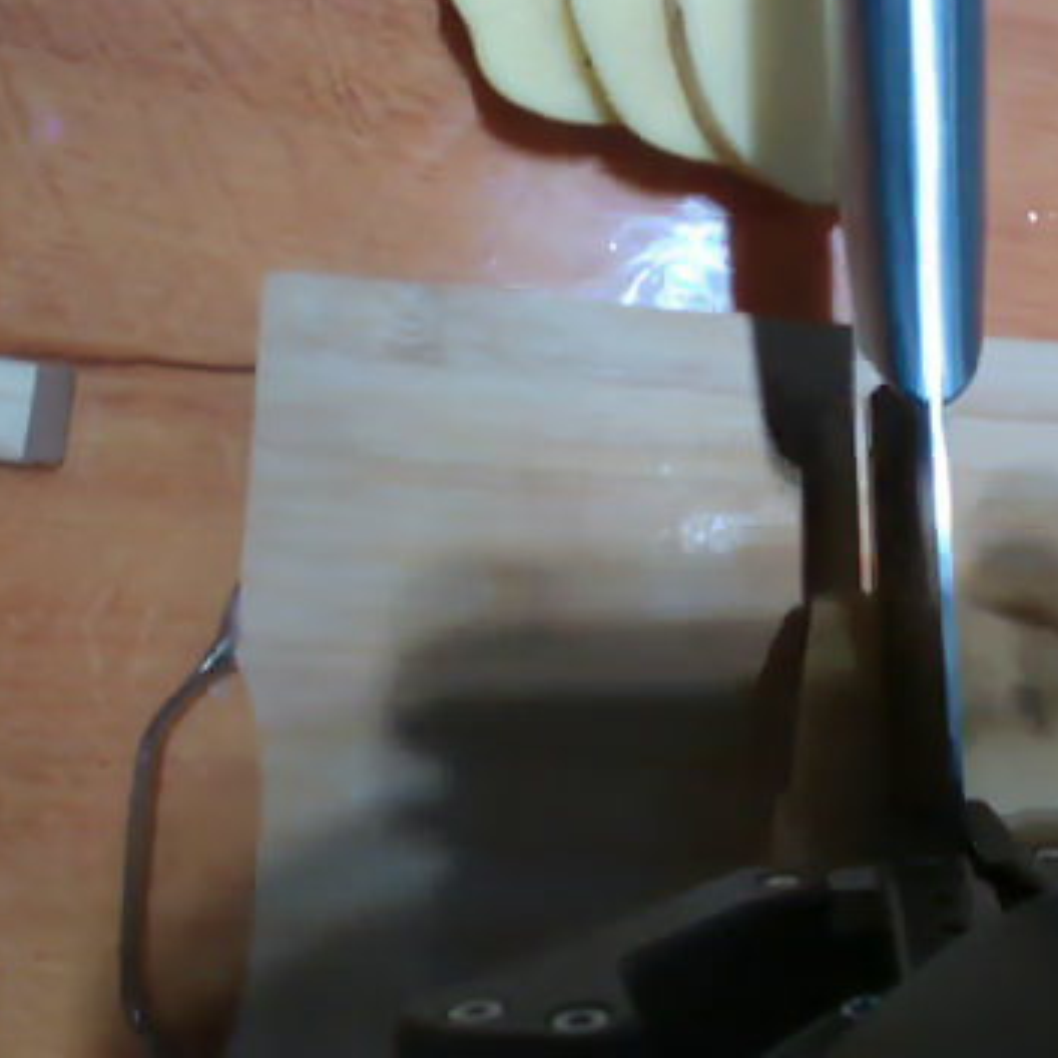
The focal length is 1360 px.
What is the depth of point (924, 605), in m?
0.179
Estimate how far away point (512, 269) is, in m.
0.288
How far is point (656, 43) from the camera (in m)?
0.259
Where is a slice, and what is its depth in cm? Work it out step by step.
Pixel: (530, 55)
Opposite edges: (483, 67), (575, 31)
Apparent span = sqrt((575 - 483)^2 + (67 - 31)^2) = 99 px
Actual span: about 1.9 cm
Depth = focal length * actual span / apparent span = 1360 * 1.9 / 99 = 26.1 cm
